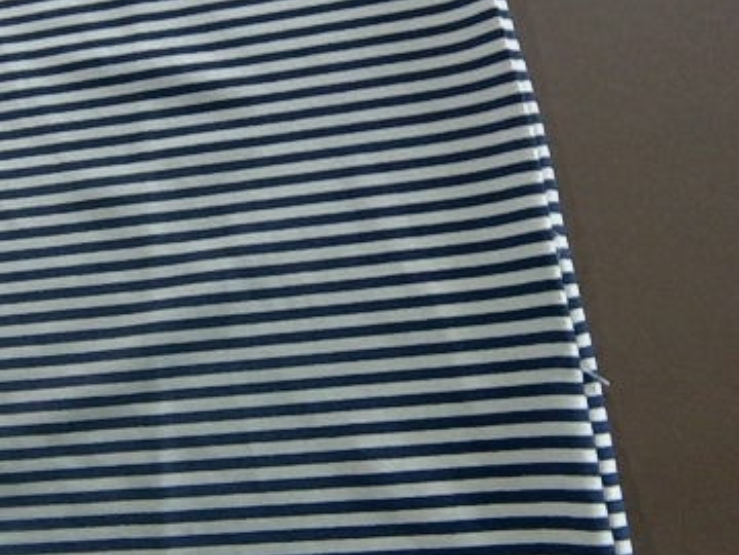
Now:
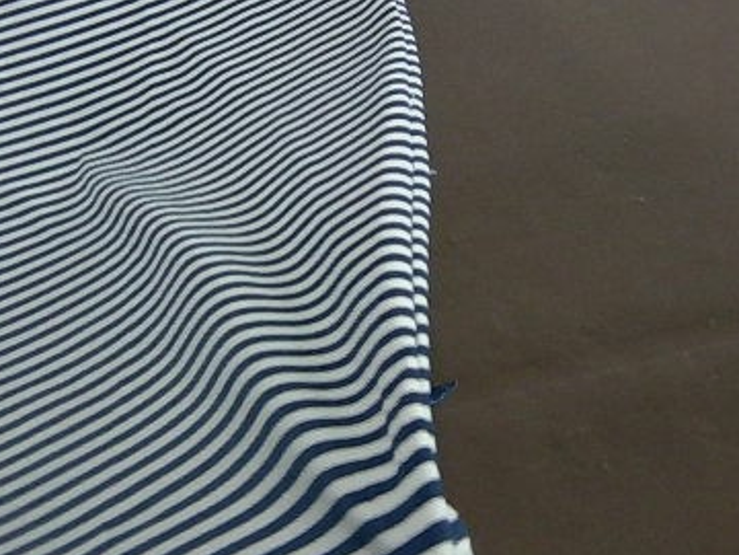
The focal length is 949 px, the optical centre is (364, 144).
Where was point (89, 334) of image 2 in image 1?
out of view
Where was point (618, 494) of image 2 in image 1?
out of view
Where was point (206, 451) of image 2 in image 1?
out of view
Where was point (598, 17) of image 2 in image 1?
out of view
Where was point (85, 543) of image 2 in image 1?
out of view
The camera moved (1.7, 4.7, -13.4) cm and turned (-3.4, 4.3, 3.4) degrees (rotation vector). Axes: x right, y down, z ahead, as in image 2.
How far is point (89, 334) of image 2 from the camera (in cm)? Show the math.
In image 1: out of view, so can't triangulate
Depth by eye ≈ 34.7 cm
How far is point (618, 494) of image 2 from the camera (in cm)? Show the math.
In image 1: out of view, so can't triangulate
Depth by eye ≈ 35.3 cm
